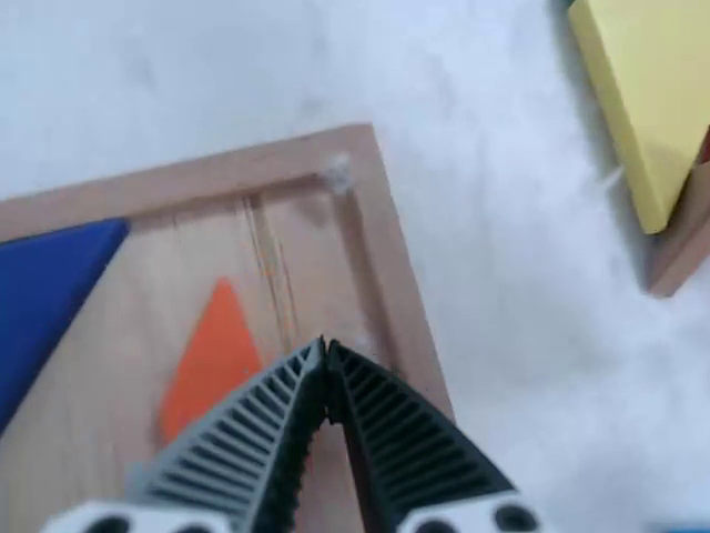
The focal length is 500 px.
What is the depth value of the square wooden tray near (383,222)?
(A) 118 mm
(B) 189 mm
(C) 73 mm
(A)

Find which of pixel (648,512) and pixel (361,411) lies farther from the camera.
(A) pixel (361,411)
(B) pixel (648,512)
(B)

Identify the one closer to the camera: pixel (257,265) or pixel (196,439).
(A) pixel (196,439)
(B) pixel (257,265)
(A)

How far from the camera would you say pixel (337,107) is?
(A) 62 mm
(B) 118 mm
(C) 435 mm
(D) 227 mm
(B)

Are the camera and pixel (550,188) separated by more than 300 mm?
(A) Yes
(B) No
(B)

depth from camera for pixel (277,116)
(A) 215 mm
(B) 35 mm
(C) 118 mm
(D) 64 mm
(C)

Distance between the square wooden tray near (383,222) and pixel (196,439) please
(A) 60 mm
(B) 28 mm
(A)

